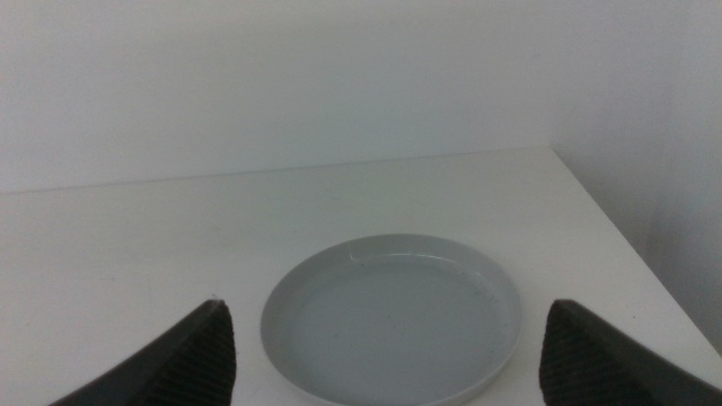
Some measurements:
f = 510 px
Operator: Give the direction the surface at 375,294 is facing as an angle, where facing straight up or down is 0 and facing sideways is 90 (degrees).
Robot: 2
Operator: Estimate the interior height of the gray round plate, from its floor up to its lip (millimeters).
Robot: 15
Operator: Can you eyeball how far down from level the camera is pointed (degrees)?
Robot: 28
